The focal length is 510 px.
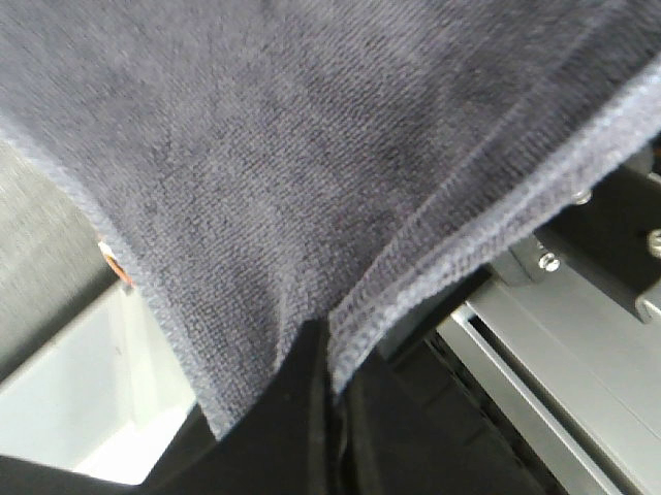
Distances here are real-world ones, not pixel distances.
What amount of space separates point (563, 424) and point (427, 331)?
91 millimetres

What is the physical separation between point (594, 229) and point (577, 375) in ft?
0.35

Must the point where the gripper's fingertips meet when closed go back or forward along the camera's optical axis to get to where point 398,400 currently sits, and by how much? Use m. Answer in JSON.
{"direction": "back", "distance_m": 0.038}

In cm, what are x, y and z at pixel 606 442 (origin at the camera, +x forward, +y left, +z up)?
(25.2, -13.6, -10.7)

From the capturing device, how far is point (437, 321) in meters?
0.33

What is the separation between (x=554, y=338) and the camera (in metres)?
0.29

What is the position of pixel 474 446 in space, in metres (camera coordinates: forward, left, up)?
(0.283, -0.080, -0.122)

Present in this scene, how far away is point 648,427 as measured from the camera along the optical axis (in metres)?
0.24

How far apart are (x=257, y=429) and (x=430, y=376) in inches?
10.46

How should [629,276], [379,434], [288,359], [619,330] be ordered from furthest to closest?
[619,330]
[629,276]
[288,359]
[379,434]

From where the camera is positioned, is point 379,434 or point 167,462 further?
point 167,462

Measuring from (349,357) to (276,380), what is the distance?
0.61 inches

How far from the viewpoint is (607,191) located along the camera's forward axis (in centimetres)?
20.6

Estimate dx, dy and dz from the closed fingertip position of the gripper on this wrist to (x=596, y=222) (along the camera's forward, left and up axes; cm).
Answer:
(8.3, -10.6, 3.3)

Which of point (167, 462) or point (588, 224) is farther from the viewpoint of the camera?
point (167, 462)

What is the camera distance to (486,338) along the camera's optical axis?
34.1 centimetres

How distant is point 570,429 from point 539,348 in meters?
0.04

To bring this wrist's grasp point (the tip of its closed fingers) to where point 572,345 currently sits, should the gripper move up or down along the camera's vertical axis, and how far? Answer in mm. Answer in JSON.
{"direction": "down", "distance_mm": 35}

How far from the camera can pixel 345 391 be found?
8.8 cm

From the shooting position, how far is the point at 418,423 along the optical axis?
7.6 centimetres

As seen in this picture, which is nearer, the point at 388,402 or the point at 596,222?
the point at 388,402

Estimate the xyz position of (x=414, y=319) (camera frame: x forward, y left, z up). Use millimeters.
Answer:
(328, -55, -61)

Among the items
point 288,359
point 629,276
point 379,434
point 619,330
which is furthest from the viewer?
point 619,330

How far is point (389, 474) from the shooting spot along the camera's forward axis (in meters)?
0.06

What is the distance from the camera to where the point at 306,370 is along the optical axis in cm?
9.2

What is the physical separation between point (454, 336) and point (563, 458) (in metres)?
0.11

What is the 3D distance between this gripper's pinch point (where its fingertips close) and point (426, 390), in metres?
0.22
